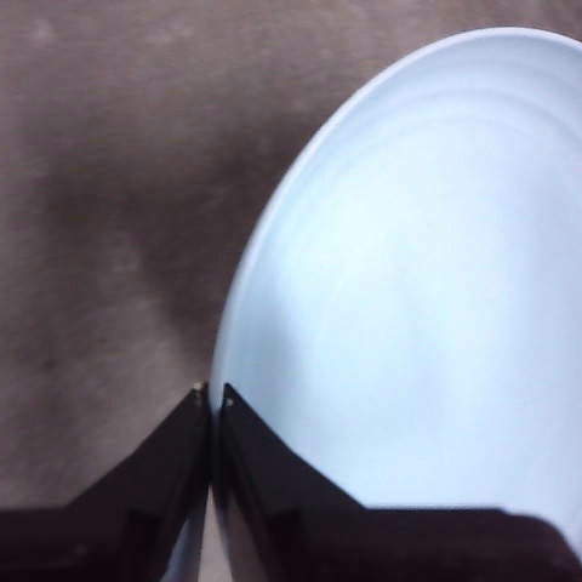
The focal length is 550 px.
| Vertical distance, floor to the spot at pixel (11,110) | 0.000 m. |
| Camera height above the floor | 0.293 m. |
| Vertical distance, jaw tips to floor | 0.159 m. |
